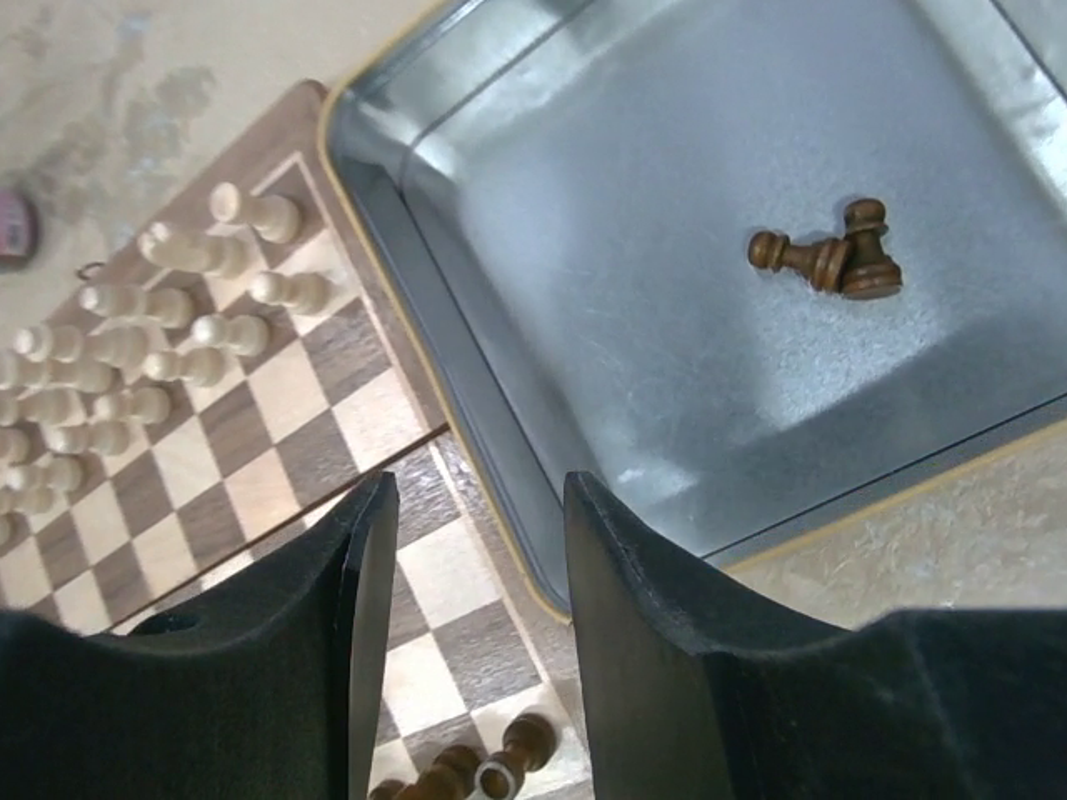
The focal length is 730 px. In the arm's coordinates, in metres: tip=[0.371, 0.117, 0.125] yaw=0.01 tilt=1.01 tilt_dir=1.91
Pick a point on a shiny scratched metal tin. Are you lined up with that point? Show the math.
Shiny scratched metal tin: at (574, 140)
Where the gripper would land if lowered straight down: (624, 466)
Gap right in the image ≈ -0.015 m
Gap up in the image ≈ 0.111 m
Image right, in the arm's axes = (cos(yaw), sin(yaw)) = (cos(0.01), sin(0.01)) = (1.000, 0.010)
Image up, in the arm's axes = (-sin(yaw), cos(yaw)) = (-0.010, 1.000)
Move = gap right × image right + gap up × image up = -0.015 × (1.000, 0.010) + 0.111 × (-0.010, 1.000) = (-0.016, 0.111) m
New position = tip + move = (0.371, 0.117) + (-0.016, 0.111) = (0.355, 0.228) m
Length of the move = √((-0.016)² + 0.111²) = 0.112 m
Lined up (within 0.02 m)? 0.112 ≥ 0.02, so no
